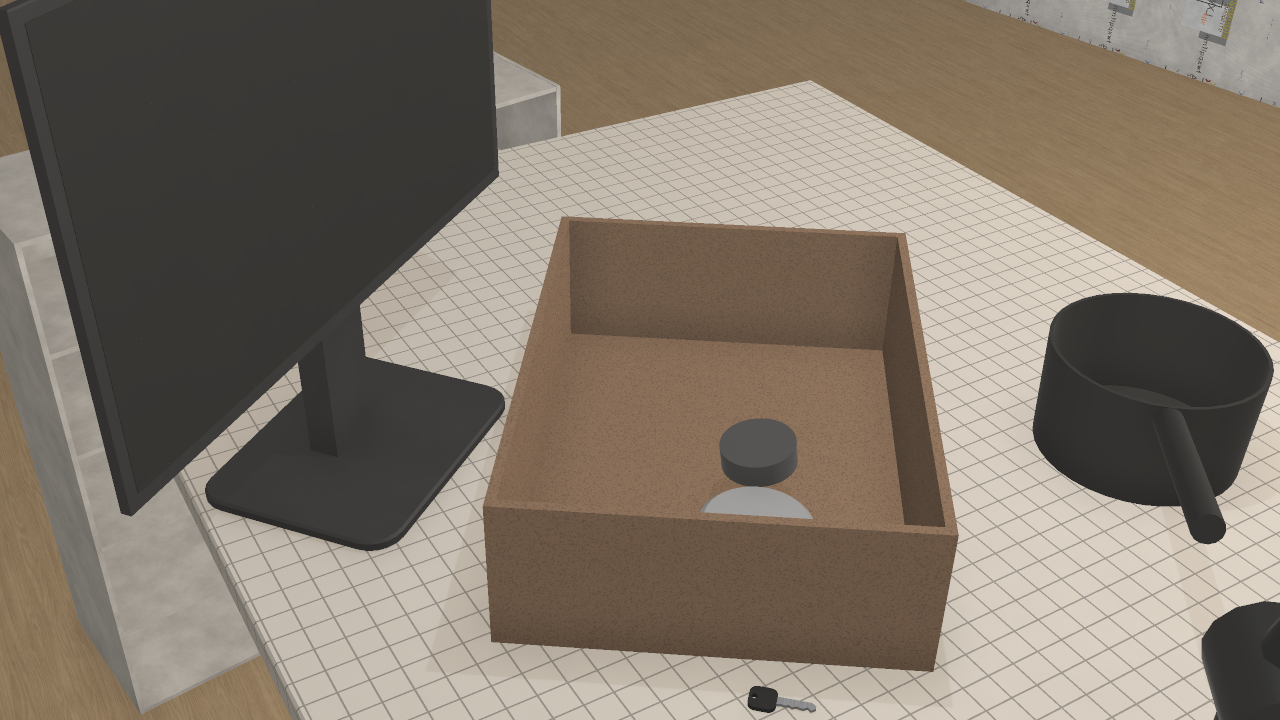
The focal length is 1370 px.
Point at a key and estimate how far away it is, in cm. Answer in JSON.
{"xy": [772, 700], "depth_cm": 89.3}
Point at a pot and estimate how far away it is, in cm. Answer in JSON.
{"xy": [1154, 370], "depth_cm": 118.5}
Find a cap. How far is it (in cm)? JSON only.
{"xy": [758, 452], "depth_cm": 102.8}
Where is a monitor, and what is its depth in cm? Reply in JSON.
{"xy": [259, 235], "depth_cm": 90.6}
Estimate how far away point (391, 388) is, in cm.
117.2
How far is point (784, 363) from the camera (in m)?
1.23
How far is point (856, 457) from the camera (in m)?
1.11
